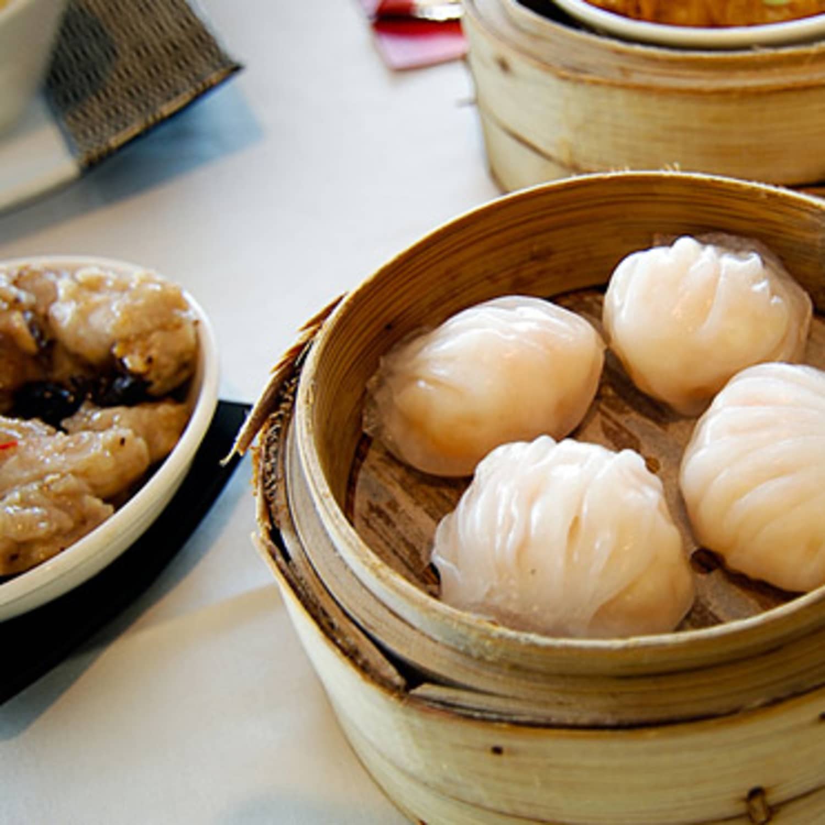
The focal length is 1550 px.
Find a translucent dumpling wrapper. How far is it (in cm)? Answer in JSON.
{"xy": [565, 544], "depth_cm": 31.8}
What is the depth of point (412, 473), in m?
0.365
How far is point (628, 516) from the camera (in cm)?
31.9
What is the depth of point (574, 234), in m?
0.381
